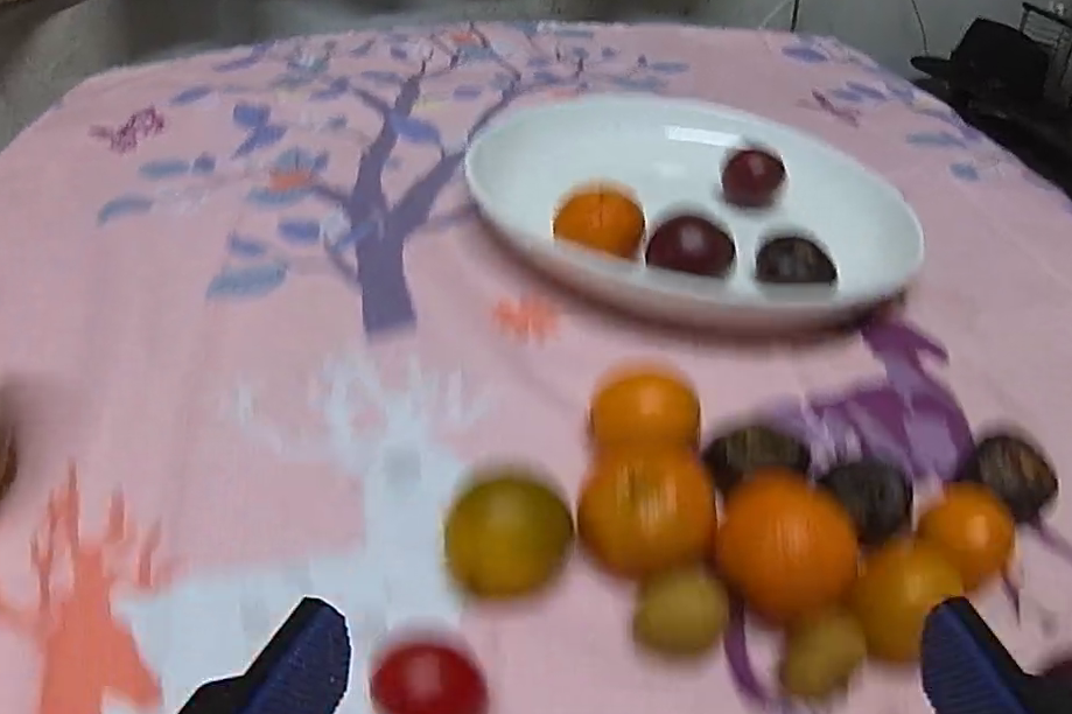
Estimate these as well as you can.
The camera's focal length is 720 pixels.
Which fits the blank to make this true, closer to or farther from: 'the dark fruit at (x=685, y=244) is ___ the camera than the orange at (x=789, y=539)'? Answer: farther from
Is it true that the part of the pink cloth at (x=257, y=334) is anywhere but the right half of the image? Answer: yes
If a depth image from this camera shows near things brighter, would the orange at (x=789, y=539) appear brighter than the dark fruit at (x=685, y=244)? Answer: yes
